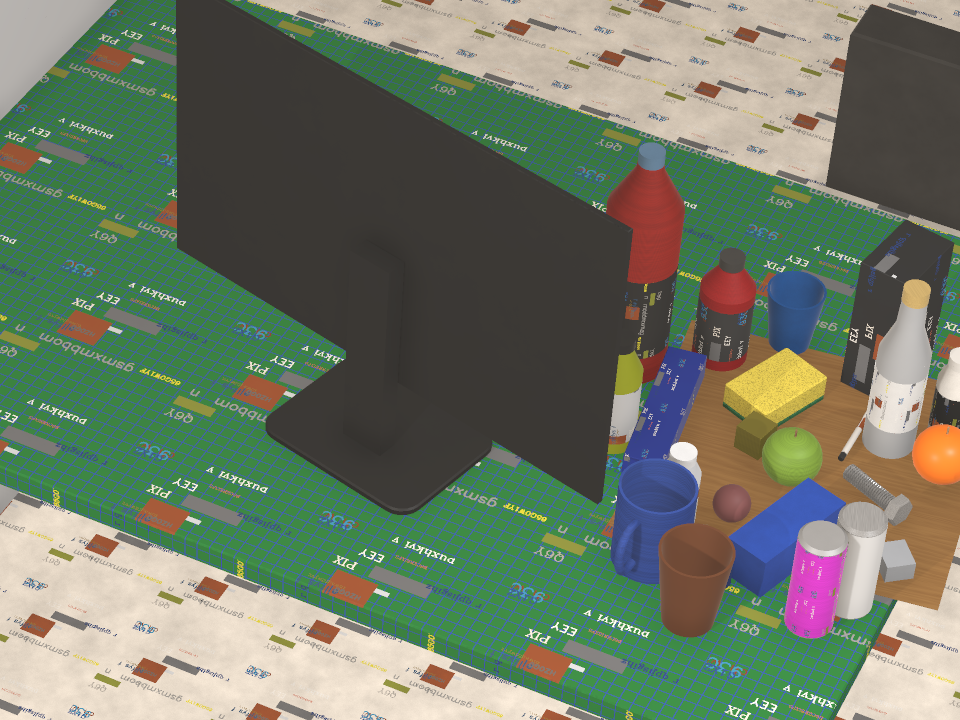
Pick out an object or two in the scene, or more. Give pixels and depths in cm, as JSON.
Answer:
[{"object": "monitor", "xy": [397, 267], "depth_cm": 358.6}, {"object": "bolt", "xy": [879, 495], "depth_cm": 374.1}]

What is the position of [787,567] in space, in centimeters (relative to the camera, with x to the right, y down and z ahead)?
(33.5, 22.6, 365.6)

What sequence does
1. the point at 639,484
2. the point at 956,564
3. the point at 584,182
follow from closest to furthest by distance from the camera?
the point at 639,484
the point at 584,182
the point at 956,564

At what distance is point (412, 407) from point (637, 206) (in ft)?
1.150

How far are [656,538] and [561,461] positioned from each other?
0.132 meters

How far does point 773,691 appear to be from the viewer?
3.543 m

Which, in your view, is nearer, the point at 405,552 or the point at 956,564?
the point at 405,552

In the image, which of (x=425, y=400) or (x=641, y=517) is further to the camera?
(x=425, y=400)

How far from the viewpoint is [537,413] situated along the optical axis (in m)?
3.577

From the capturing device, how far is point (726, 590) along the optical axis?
3.649 m

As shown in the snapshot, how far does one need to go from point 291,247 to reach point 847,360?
66.7 cm

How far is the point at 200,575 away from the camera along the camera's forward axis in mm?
4519

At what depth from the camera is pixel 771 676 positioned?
355.8 centimetres

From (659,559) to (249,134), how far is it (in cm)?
64.5

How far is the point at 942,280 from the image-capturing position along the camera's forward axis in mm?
3847

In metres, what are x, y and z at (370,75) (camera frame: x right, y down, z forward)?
(-0.140, -0.364, 4.292)

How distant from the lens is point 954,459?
12.296ft

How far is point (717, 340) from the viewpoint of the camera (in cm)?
388.0
